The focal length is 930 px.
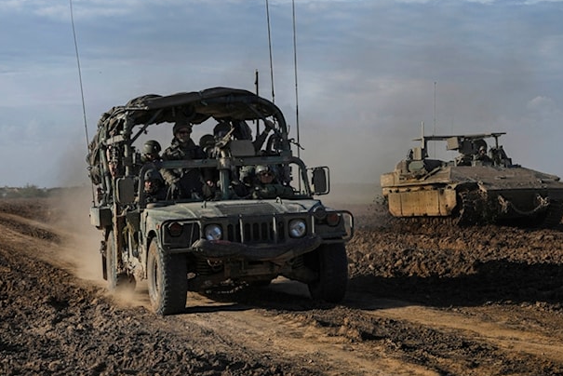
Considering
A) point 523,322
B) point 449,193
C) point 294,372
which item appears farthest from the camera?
point 449,193

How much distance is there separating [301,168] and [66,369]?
4686 millimetres

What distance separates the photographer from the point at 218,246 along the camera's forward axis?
9388mm

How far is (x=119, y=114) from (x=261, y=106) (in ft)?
5.93

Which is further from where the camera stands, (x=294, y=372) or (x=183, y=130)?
(x=183, y=130)

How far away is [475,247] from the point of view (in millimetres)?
17416

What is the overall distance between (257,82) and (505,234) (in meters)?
9.99

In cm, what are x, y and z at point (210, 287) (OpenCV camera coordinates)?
(-88, 125, 1175)

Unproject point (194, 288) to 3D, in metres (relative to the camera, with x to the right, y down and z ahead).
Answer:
(-0.98, 1.14, 10.60)

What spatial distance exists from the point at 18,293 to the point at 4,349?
4.10 meters

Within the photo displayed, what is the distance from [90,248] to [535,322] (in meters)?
12.1

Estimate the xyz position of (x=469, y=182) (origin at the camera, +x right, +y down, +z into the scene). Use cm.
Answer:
(432, -12, 2107)

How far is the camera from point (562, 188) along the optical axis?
834 inches

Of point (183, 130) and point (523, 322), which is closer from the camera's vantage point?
point (523, 322)

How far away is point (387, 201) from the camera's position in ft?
82.8

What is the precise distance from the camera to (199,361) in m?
7.19

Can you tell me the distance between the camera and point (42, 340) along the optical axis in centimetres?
878

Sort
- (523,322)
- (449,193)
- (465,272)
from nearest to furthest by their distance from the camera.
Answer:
(523,322) < (465,272) < (449,193)

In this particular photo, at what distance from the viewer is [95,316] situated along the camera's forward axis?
10.0 metres

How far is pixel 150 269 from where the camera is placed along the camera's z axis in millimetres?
10137

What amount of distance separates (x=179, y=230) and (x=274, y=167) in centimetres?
214

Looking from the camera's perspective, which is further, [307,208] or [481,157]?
[481,157]

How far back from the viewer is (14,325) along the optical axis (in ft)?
32.0
